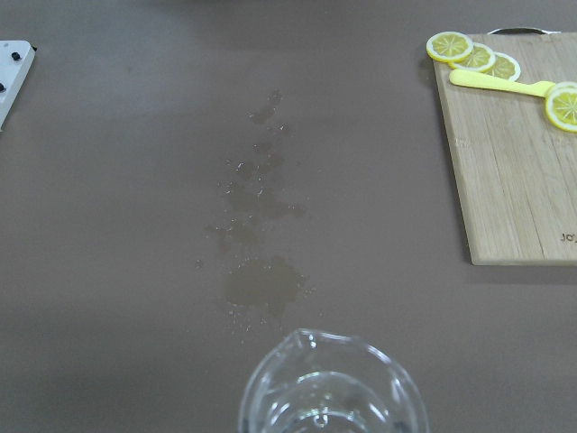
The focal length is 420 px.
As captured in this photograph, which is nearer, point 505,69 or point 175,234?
point 175,234

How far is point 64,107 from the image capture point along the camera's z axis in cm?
55.8

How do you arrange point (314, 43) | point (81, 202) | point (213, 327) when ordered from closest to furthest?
point (213, 327), point (81, 202), point (314, 43)

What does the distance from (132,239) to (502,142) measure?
0.427m

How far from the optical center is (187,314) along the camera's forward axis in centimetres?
41.4

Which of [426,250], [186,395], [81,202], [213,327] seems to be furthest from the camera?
[81,202]

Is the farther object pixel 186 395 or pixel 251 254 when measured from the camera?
pixel 251 254

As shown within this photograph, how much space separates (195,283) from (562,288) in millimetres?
364

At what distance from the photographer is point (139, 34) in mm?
624

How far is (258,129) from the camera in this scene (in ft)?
1.718

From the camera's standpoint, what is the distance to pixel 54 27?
641 millimetres

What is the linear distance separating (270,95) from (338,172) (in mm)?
151

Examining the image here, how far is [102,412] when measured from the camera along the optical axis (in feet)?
1.225

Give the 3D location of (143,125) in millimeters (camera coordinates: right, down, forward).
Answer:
(-187, -115, 536)

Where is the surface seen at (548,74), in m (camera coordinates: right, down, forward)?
(0.323, -0.176, 0.519)

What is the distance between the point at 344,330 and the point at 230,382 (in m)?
0.116

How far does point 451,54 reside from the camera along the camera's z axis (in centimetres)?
53.3

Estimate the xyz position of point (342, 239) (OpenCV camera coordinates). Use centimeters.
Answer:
(5.6, 2.6, 44.5)

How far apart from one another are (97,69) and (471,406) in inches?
24.19

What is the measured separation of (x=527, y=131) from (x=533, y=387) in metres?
0.279

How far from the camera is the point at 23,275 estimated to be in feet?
1.449

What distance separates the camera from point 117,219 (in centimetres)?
47.0

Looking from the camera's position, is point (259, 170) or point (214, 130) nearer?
point (259, 170)
